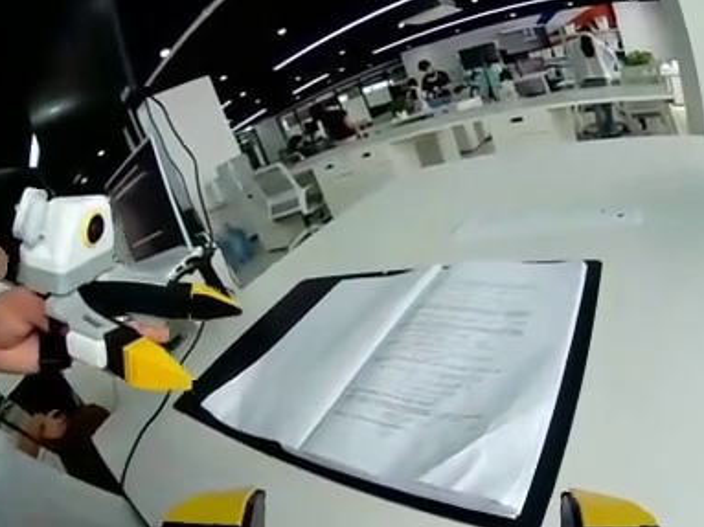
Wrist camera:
<question>Please tell me the depth of the point at x=405, y=414 as seen from the camera.
(1) 17.5 centimetres (2) 11.1 centimetres (3) 27.8 centimetres</question>
<answer>(3) 27.8 centimetres</answer>
<question>Quick one: depth of the point at x=239, y=526?
(1) 6.7 centimetres (2) 3.5 centimetres (3) 24.6 centimetres (4) 12.9 centimetres</question>
<answer>(1) 6.7 centimetres</answer>
<question>Which of the point at x=298, y=358 and the point at x=442, y=491 is at the greater distance from the camera?
(1) the point at x=298, y=358 (2) the point at x=442, y=491</question>
<answer>(1) the point at x=298, y=358</answer>
<question>Am I right that the point at x=631, y=32 is closer to the camera than the point at x=313, y=287, or not?
(1) Yes (2) No</question>
<answer>(2) No</answer>
<question>How far away from the viewer does the point at x=407, y=480 sit?
(1) 37.8 centimetres (2) 12.7 centimetres (3) 22.0 centimetres (4) 65.2 centimetres</question>
<answer>(3) 22.0 centimetres</answer>
<question>Give the 3D distance separating the point at x=631, y=32 and the point at x=407, y=480.
(1) 76.4 centimetres (2) 348.4 centimetres (3) 744.0 centimetres (4) 163.1 centimetres</question>
<answer>(3) 744.0 centimetres</answer>
